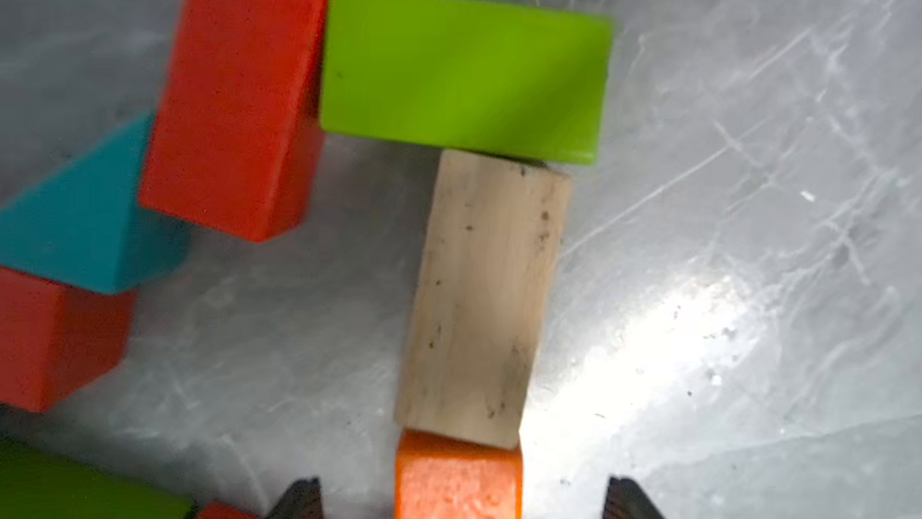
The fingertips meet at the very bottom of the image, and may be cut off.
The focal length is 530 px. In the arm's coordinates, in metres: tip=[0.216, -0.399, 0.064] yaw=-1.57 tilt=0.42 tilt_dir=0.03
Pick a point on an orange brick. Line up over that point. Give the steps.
Orange brick: at (457, 482)
Going straight down, the gripper lands at: (483, 435)
Error right in the image ≈ -0.005 m
Error up in the image ≈ -0.010 m
Image right, in the arm's axes = (cos(yaw), sin(yaw)) = (cos(-1.57), sin(-1.57)) = (0.001, -1.000)
Image up, in the arm's axes = (-sin(yaw), cos(yaw)) = (1.000, 0.001)
Move = error right · image right + error up · image up = -0.005 · (0.001, -1.000) + (-0.010) · (1.000, 0.001) = (-0.010, 0.005) m
Goal = tip + move = (0.216, -0.399) + (-0.010, 0.005) = (0.206, -0.394) m
Distance to move = √((-0.010)² + 0.005²) = 0.011 m
Already lined up (within 0.02 m)? 0.011 < 0.02, so yes
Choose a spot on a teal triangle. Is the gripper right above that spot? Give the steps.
Teal triangle: at (77, 234)
Going straight down, the gripper lands at: (483, 435)
Error right in the image ≈ -0.088 m
Error up in the image ≈ 0.043 m
Image right, in the arm's axes = (cos(yaw), sin(yaw)) = (cos(-1.57), sin(-1.57)) = (0.001, -1.000)
Image up, in the arm's axes = (-sin(yaw), cos(yaw)) = (1.000, 0.001)
Move = error right · image right + error up · image up = -0.088 · (0.001, -1.000) + 0.043 · (1.000, 0.001) = (0.043, 0.088) m
Goal = tip + move = (0.216, -0.399) + (0.043, 0.088) = (0.259, -0.311) m
Distance to move = √(0.043² + 0.088²) = 0.098 m
Lined up (within 0.02 m)? 0.098 ≥ 0.02, so no
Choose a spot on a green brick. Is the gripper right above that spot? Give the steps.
Green brick: at (441, 72)
Going straight down, the gripper lands at: (483, 435)
Error right in the image ≈ -0.008 m
Error up in the image ≈ 0.075 m
Image right, in the arm's axes = (cos(yaw), sin(yaw)) = (cos(-1.57), sin(-1.57)) = (0.001, -1.000)
Image up, in the arm's axes = (-sin(yaw), cos(yaw)) = (1.000, 0.001)
Move = error right · image right + error up · image up = -0.008 · (0.001, -1.000) + 0.075 · (1.000, 0.001) = (0.075, 0.008) m
Goal = tip + move = (0.216, -0.399) + (0.075, 0.008) = (0.291, -0.391) m
Distance to move = √(0.075² + 0.008²) = 0.075 m
Lined up (within 0.02 m)? 0.075 ≥ 0.02, so no
